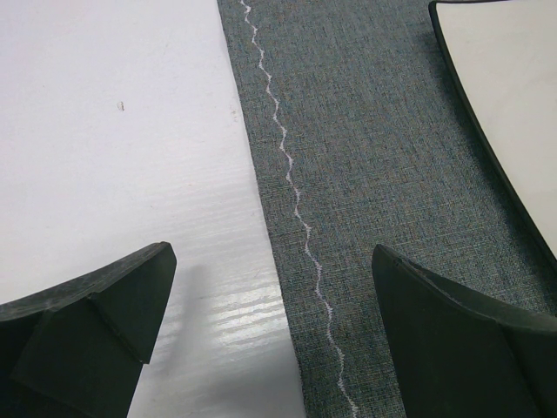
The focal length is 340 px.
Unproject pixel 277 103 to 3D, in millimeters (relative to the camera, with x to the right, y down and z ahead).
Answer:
(-3, -69, 217)

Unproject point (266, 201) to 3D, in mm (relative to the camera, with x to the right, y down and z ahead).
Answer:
(-9, -6, 192)

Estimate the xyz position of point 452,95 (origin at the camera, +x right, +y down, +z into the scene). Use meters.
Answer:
(0.111, -0.076, 0.220)

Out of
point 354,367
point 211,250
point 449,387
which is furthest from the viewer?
point 211,250

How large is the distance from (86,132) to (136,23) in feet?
0.31

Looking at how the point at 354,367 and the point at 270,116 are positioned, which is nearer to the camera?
the point at 354,367

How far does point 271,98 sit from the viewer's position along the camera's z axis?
0.22 m

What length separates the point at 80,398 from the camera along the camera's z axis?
8.5cm

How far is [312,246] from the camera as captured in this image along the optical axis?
0.602 ft

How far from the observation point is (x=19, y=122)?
0.21 meters

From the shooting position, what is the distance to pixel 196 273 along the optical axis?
0.18 metres

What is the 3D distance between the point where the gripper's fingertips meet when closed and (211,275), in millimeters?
46

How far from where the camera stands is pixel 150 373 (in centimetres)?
16.1

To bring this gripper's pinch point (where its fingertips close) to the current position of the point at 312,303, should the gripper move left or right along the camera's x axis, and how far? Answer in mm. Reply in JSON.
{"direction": "right", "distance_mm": 20}

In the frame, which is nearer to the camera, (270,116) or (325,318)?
(325,318)

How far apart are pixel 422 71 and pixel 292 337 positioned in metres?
0.19

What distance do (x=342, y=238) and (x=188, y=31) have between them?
0.18m

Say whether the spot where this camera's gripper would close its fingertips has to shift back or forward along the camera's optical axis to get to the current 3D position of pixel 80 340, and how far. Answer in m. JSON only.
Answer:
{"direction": "back", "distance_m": 0.066}

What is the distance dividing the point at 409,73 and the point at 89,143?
0.21 m

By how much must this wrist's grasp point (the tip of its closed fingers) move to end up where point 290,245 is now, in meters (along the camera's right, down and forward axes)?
(0.009, 0.001, 0.034)

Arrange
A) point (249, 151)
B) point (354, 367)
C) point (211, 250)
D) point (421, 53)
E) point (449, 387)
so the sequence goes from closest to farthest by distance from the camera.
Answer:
point (449, 387) → point (354, 367) → point (211, 250) → point (249, 151) → point (421, 53)

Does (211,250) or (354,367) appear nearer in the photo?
(354,367)

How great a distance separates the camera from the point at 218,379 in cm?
16.0

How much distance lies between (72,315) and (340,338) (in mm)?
122

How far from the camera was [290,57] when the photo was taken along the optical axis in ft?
0.76

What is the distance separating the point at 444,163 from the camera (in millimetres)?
202

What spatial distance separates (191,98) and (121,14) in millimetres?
97
